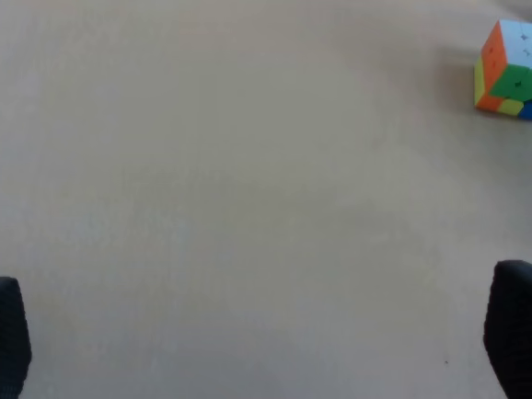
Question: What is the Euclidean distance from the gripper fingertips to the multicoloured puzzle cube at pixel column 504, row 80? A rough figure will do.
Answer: Roughly 410 mm.

